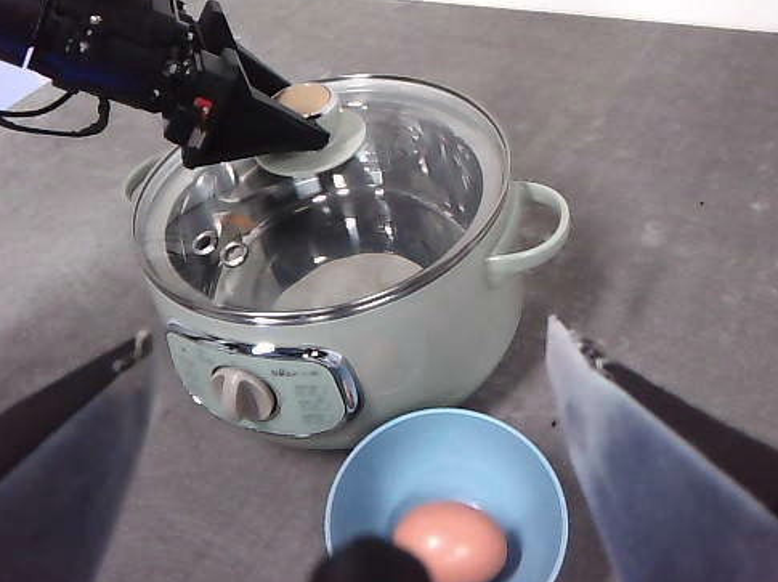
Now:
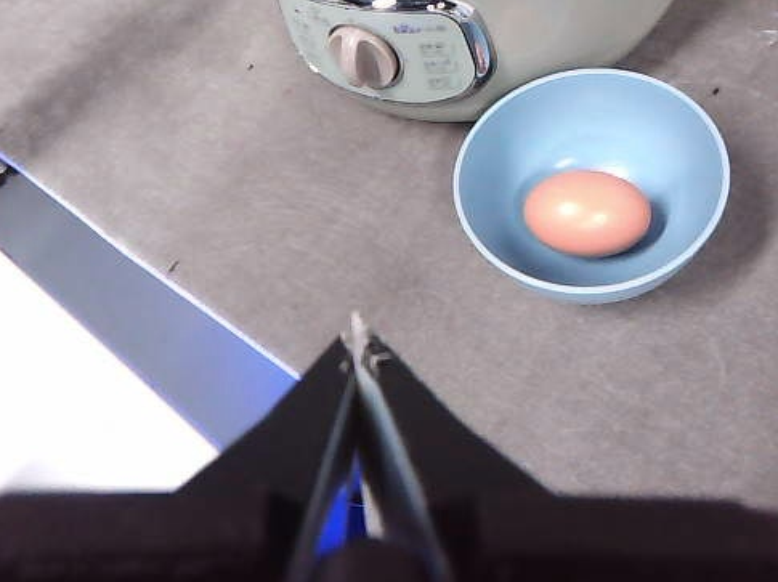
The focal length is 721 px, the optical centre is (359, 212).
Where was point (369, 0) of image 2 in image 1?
[250, 347]
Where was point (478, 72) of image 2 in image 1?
[348, 409]
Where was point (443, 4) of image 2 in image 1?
[316, 352]
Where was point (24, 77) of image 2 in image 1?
out of view
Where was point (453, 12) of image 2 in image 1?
[324, 359]
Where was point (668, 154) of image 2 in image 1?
[517, 489]
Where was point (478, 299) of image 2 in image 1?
out of view
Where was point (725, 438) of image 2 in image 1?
out of view
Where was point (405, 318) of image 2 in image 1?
out of view
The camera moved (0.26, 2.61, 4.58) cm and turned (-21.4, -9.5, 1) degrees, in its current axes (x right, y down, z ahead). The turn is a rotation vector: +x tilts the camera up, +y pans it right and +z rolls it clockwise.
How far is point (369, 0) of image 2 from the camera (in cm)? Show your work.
Match in image 1: (250, 347)
Lens distortion: small
Without the rotation = (250, 347) rotated by (21.4, 9.5, -1) degrees = (372, 75)
Disparity in y = 75 - 0 = 75 px
Pixels from centre = 75 - 212 = -137 px
Depth = (focal length * move down - pixels from centre * move ahead) / disparity = (721 * 2.61 - (-137) * 4.58) / 75 = (1881.81 - (-627.46)) / 75 = 2509.27 / 75 = 33.5 cm
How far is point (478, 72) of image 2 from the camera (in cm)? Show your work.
Match in image 1: (348, 409)
Lens distortion: small
Without the rotation = (348, 409) rotated by (21.4, 9.5, -1) degrees = (469, 134)
Disparity in y = 134 - 72 = 62 px
Pixels from centre = 134 - 212 = -78 px
Depth = (focal length * move down - pixels from centre * move ahead) / disparity = (721 * 2.61 - (-78) * 4.58) / 62 = (1881.81 - (-357.24)) / 62 = 2239.05 / 62 = 36.1 cm
